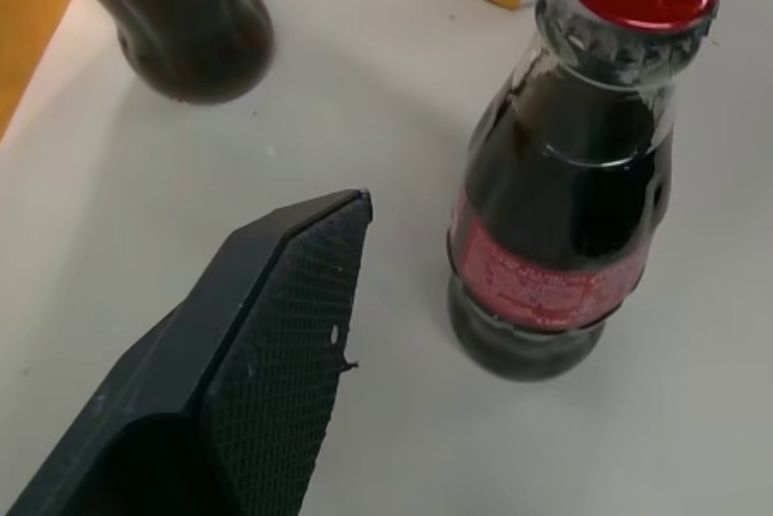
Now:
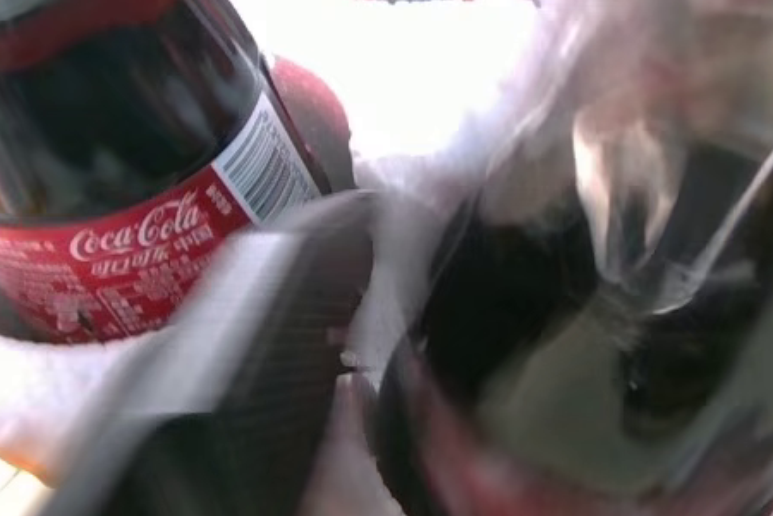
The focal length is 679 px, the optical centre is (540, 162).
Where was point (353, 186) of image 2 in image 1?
out of view
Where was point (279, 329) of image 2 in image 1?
on the gripper
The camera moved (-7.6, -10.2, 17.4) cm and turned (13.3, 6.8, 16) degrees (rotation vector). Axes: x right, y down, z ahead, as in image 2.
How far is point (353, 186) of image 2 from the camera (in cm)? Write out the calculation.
In image 1: out of view, so can't triangulate
Depth ≈ 11.1 cm
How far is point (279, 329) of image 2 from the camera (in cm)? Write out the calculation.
In image 1: it moves with the camera, so can't triangulate
Depth ≈ 6.9 cm
